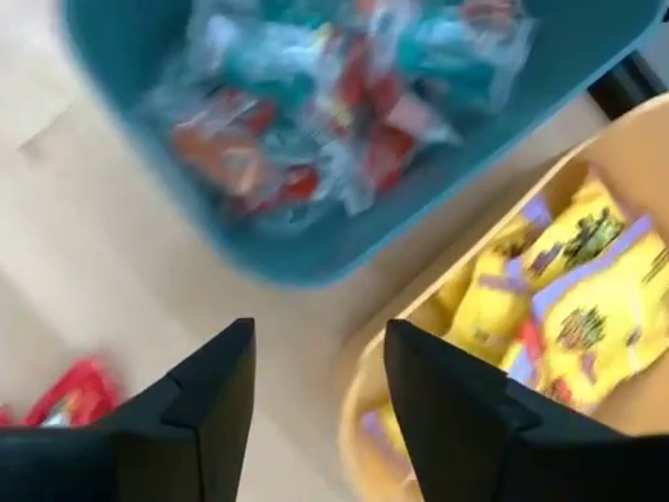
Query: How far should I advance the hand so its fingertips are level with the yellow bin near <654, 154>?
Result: about 10.2 centimetres
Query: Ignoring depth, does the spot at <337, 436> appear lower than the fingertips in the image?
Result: yes
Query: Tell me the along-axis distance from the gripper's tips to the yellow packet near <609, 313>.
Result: about 9.3 centimetres
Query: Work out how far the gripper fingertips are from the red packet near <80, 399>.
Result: about 16.1 centimetres
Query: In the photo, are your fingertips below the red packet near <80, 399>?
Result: no
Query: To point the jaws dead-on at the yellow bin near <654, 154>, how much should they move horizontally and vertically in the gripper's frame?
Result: 15.3 centimetres to the right, then 2.7 centimetres up
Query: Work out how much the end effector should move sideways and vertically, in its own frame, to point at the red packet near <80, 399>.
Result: 10.8 centimetres to the left, then 8.7 centimetres down
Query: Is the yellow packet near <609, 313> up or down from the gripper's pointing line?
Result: down
